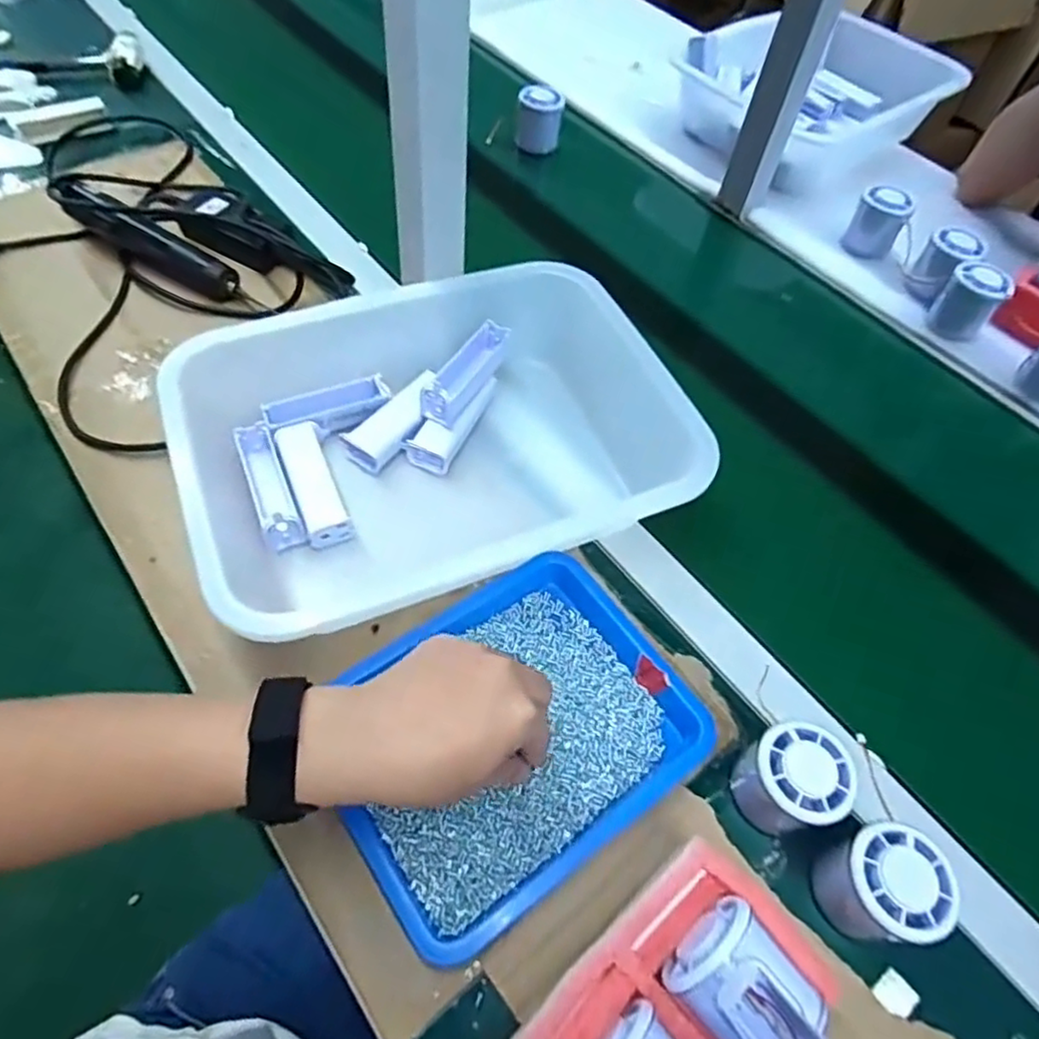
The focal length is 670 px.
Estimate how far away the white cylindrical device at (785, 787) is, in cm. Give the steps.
Endpoints: (729, 781), (856, 781)
Actual size ≈ 7.8 cm
Apparent size = 856 − 729 = 127 px
Depth = focal length × actual size ÷ apparent size = 670 × 7.8 ÷ 127 = 41.1 cm
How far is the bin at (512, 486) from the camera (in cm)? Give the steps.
Endpoints: (187, 532), (695, 406)
Actual size ≈ 41.0 cm
Apparent size = √((695 − 187)² + (532 − 406)²) = 523 px
Depth = focal length × actual size ÷ apparent size = 670 × 41.0 ÷ 523 = 52.5 cm
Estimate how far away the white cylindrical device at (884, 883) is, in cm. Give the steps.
Endpoints: (811, 887), (958, 887)
Actual size ≈ 8.4 cm
Apparent size = 958 − 811 = 147 px
Depth = focal length × actual size ÷ apparent size = 670 × 8.4 ÷ 147 = 38.3 cm
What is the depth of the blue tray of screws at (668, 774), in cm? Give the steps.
Endpoints: (360, 855), (635, 625)
Actual size ≈ 23.1 cm
Apparent size = √((635 − 360)² + (855 − 625)²) = 359 px
Depth = focal length × actual size ÷ apparent size = 670 × 23.1 ÷ 359 = 43.1 cm
